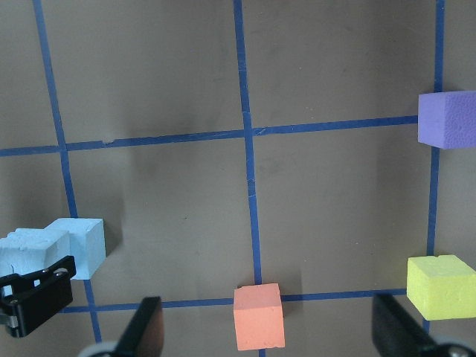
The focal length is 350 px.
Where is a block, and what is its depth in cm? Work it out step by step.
Pixel: (256, 304)
Endpoints: (234, 319), (282, 314)
Size in the image = sqrt((282 - 234)^2 + (319 - 314)^2) = 48 px
Physical size ≈ 6.0 cm
Depth = focal length * physical size / size in the image = 350 * 6.0 / 48 = 43.8 cm
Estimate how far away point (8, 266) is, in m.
0.362
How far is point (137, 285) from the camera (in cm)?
49.3
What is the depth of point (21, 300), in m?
0.261
